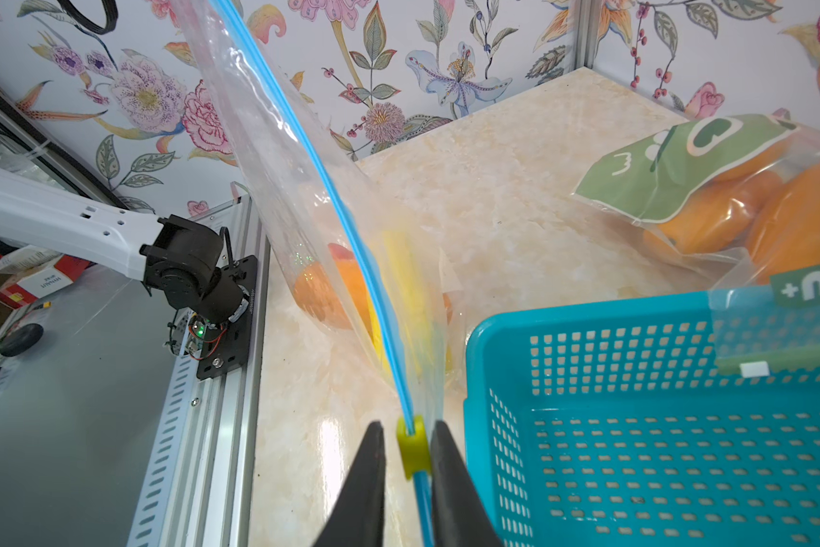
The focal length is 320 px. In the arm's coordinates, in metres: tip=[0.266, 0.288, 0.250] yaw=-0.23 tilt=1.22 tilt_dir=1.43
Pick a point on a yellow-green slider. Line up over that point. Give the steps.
Yellow-green slider: at (413, 454)
Spot straight below the gripper: (414, 444)
Offset right in the picture ~ 0.002 m
Offset up in the picture ~ -0.005 m
Picture right, in the arm's axes = (cos(yaw), sin(yaw)) = (cos(-0.23), sin(-0.23)) = (0.974, -0.228)
Picture up, in the arm's axes = (-sin(yaw), cos(yaw)) = (0.228, 0.974)
Move = offset right * picture right + offset up * picture up = 0.002 * (0.974, -0.228) + (-0.005) * (0.228, 0.974) = (0.001, -0.005) m
Goal = tip + move = (0.266, 0.288) + (0.001, -0.005) = (0.267, 0.283) m
Distance to move = sqrt(0.001**2 + (-0.005)**2) = 0.005 m
Lined up before moving (within 0.02 m)? 0.005 < 0.02, so yes
